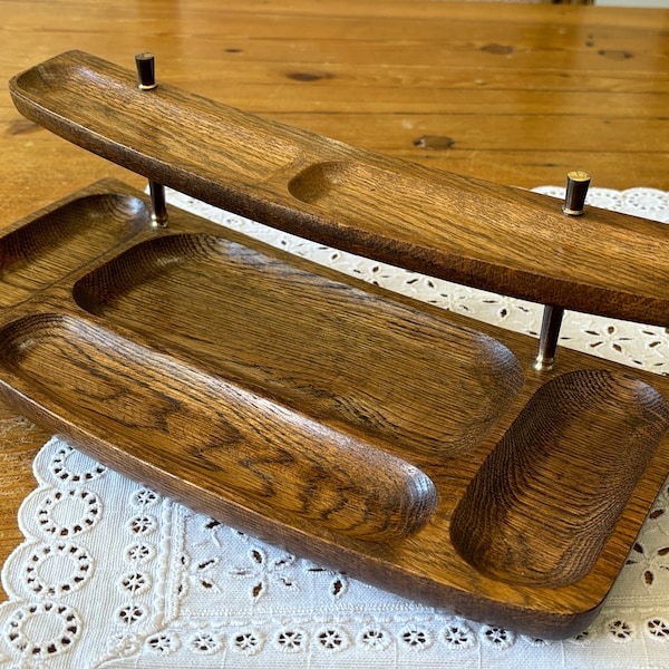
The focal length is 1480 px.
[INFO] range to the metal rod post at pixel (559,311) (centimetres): 62.5
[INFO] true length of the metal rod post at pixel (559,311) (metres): 0.085
